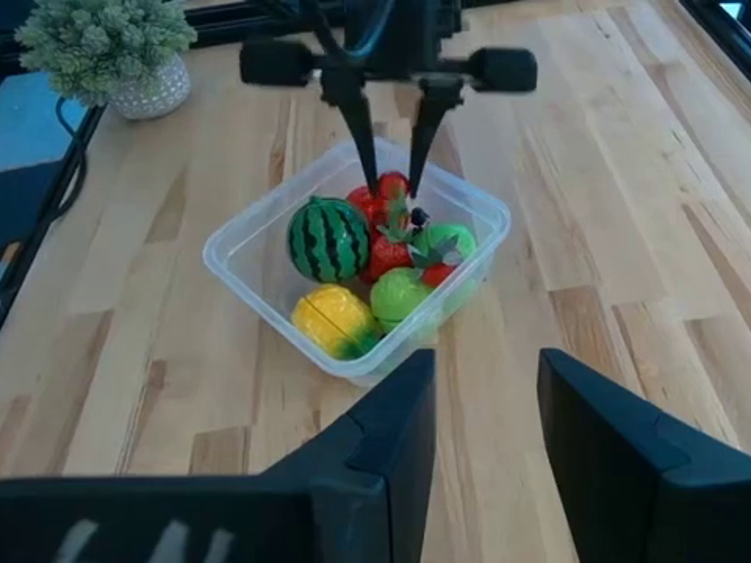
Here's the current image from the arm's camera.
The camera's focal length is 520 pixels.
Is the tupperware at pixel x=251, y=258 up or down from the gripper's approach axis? Down.
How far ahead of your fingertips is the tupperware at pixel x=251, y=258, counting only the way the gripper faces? Approximately 29.2 centimeters.
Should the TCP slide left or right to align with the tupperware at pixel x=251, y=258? Left.
